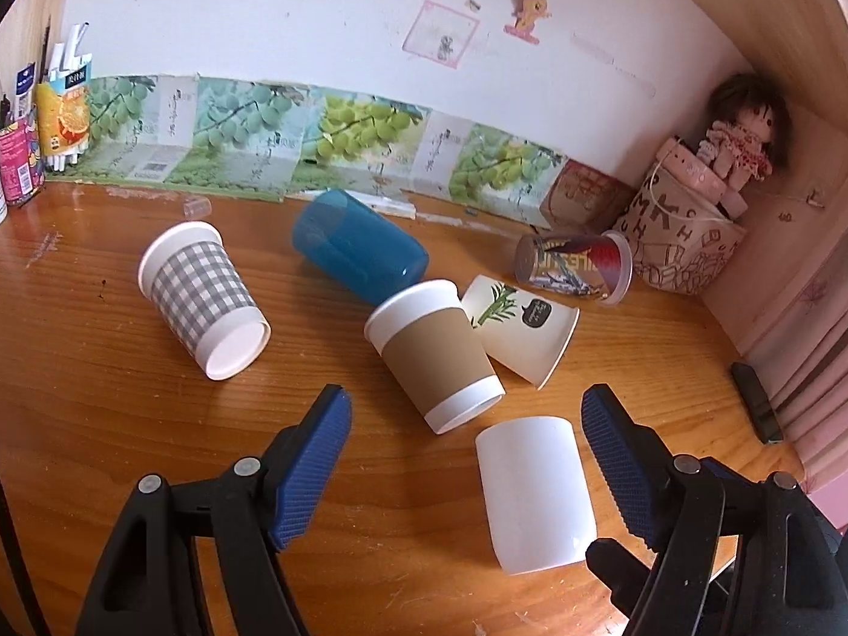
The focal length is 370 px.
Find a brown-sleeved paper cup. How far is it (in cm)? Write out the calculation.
Pixel: (419, 331)
Edges: (395, 377), (475, 334)
Span in pixels = sqrt((475 - 395)**2 + (377 - 334)**2) = 91 px
True span ~ 5.8 cm
Distance = focal length * true span / span in pixels = 370 * 5.8 / 91 = 23.6 cm
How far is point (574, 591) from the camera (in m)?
0.177
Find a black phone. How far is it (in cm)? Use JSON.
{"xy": [749, 386], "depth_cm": 43.5}
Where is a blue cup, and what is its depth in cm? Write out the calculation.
Pixel: (342, 235)
Edges: (337, 280), (382, 217)
Span in pixels = sqrt((382 - 337)**2 + (280 - 217)**2) = 77 px
True span ~ 6.2 cm
Distance = focal length * true span / span in pixels = 370 * 6.2 / 77 = 29.8 cm
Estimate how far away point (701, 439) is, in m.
0.329
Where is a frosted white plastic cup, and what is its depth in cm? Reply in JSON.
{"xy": [534, 481], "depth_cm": 17.7}
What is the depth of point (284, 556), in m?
0.142
